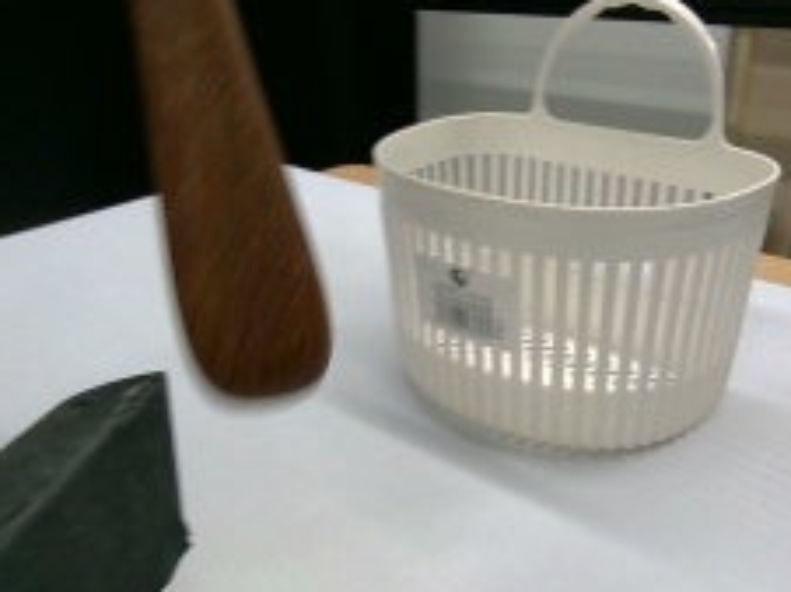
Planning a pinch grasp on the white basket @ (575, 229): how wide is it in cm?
15.7 centimetres.
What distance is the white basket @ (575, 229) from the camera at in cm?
24.9 centimetres.
